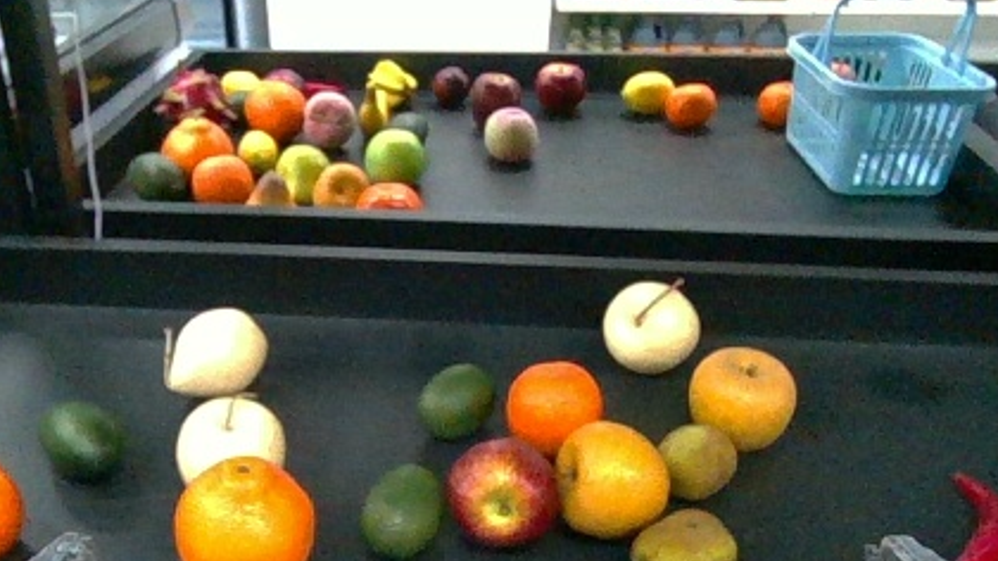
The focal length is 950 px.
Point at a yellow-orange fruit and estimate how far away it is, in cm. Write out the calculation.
Pixel: (611, 478)
Opposite edges: (604, 422), (622, 537)
Span in pixels = √((622 − 604)² + (537 − 422)²) = 116 px
Real span ≈ 8.9 cm
Distance from the camera = focal length × real span / span in pixels = 950 × 8.9 / 116 = 72.9 cm
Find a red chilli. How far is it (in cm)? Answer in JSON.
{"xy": [987, 526], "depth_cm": 71.1}
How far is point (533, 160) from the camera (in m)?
1.623
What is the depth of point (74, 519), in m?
0.757
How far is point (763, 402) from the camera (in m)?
0.800
